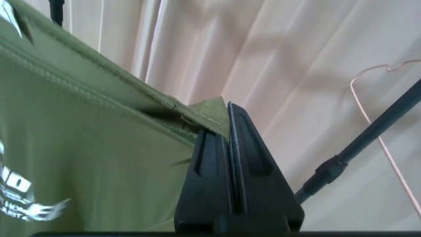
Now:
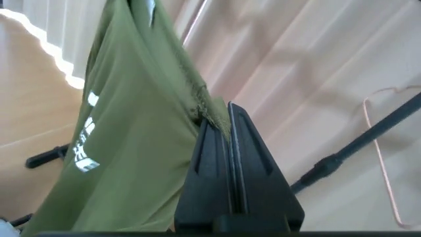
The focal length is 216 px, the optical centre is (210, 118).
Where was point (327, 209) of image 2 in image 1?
[340, 195]
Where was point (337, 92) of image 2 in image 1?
[328, 72]
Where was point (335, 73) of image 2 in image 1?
[322, 52]
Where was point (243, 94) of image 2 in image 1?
[227, 91]
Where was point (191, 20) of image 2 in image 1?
[152, 23]
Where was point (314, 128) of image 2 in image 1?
[310, 115]
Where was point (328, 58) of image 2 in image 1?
[311, 37]
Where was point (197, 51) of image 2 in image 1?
[166, 57]
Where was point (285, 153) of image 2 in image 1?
[284, 146]
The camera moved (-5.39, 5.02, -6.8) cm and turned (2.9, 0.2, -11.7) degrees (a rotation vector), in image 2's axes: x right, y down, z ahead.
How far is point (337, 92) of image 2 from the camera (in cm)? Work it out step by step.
In image 1: (328, 72)
Lens distortion: small
Without the rotation = (328, 72) rotated by (-2.9, -0.2, 11.7) degrees = (332, 108)
Shift in y = 108 − 92 = 16 px
Pixels from centre = 108 − 118 = -10 px
Depth = (focal length × move down − pixels from centre × move ahead) / shift = (216 × 5.02 − (-10) × (-6.8)) / 16 = (1084.32 − 68) / 16 = 1016.32 / 16 = 63.5 cm
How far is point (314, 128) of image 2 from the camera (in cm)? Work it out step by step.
In image 1: (310, 115)
Lens distortion: small
Without the rotation = (310, 115) rotated by (-2.9, -0.2, 11.7) degrees = (307, 146)
Shift in y = 146 − 128 = 18 px
Pixels from centre = 146 − 118 = 28 px
Depth = (focal length × move down − pixels from centre × move ahead) / shift = (216 × 5.02 − 28 × (-6.8)) / 18 = (1084.32 − (-190.4)) / 18 = 1274.72 / 18 = 70.8 cm
